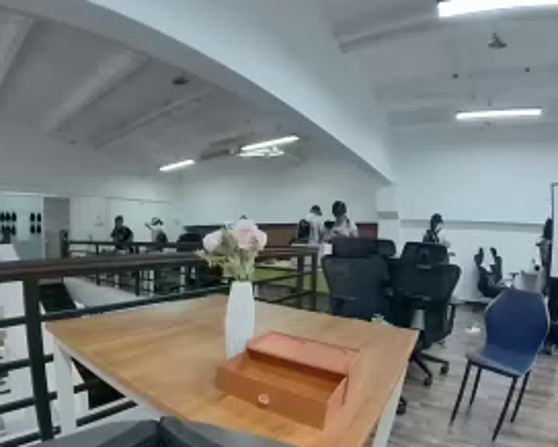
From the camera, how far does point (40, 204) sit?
5.006m

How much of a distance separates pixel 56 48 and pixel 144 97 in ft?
5.423

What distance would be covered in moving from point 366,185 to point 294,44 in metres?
3.951

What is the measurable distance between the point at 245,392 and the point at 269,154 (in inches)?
248.41

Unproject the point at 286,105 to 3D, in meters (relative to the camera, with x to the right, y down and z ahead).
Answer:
(0.097, -1.031, 2.789)

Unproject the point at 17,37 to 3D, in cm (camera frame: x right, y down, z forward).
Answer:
(-284.1, -242.2, 259.1)

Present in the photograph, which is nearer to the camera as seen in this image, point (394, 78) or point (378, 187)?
point (394, 78)

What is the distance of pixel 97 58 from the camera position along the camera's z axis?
3.503 m

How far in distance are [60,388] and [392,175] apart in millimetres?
6523

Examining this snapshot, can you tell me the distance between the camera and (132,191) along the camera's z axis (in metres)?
6.112

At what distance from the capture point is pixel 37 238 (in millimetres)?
4920

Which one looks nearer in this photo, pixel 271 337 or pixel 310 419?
pixel 310 419

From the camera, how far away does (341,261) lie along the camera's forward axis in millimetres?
2596

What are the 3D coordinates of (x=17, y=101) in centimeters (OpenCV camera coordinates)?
(-424.2, -234.9, 395.3)

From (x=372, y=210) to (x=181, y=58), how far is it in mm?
5301

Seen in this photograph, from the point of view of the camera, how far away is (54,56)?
3222 mm

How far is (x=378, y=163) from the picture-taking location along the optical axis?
5.457m

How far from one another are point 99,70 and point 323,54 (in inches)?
117.86

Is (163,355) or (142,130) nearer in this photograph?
(163,355)

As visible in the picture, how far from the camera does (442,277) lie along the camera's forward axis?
2419 mm

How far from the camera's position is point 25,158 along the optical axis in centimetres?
471.3

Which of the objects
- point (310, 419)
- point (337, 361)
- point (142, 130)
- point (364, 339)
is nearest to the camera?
point (310, 419)

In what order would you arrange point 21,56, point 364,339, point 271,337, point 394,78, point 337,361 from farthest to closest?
point 394,78 → point 21,56 → point 364,339 → point 271,337 → point 337,361
